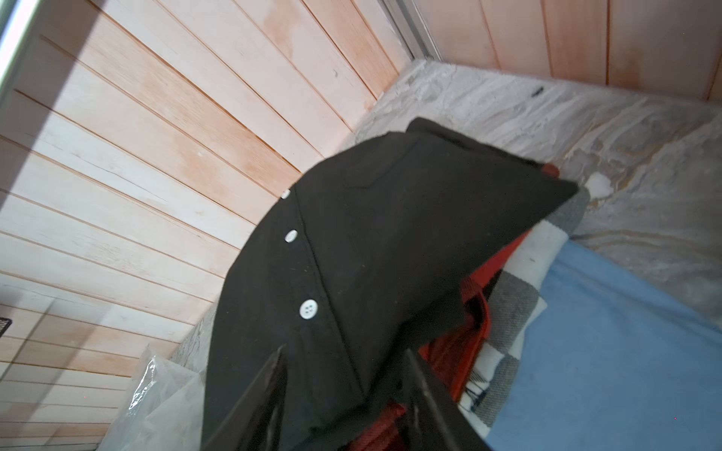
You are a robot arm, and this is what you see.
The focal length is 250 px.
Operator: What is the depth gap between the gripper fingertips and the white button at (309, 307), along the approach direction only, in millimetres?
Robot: In the pointing direction, the distance still to close between the jaws and the white button at (309, 307) is 55 mm.
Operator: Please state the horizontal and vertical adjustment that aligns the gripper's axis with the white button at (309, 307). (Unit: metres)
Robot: To line the gripper up with the white button at (309, 307) in its own frame, it should move 0.024 m left and 0.026 m down.
